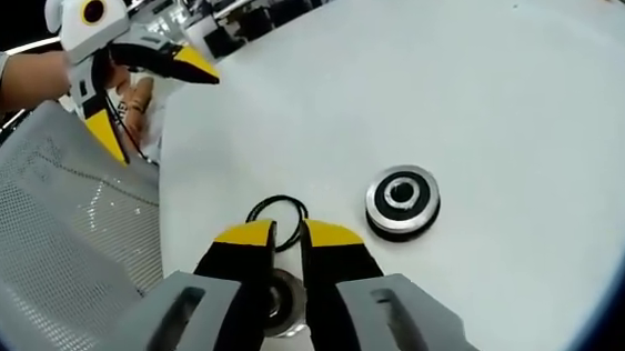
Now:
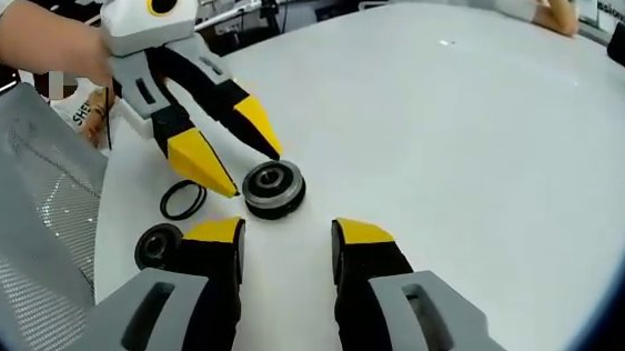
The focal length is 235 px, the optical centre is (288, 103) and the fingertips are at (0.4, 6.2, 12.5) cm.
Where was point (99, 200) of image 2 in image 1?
[157, 209]
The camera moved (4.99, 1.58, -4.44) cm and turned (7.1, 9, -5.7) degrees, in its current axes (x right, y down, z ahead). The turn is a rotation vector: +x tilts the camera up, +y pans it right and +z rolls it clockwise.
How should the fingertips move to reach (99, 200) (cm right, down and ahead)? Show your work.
In image 1: (157, 209)
Lens distortion: too large to triangulate
Estimated depth ≈ 20.0 cm
Right of the camera ≈ -23.2 cm
Down from the camera ≈ 11.9 cm
Offset = (right, down, depth) - fingertips = (-23.2, 11.9, 20.0) - (0.4, 6.2, 12.5) = (-23.6, 5.7, 7.5) cm
Between the fingers? no
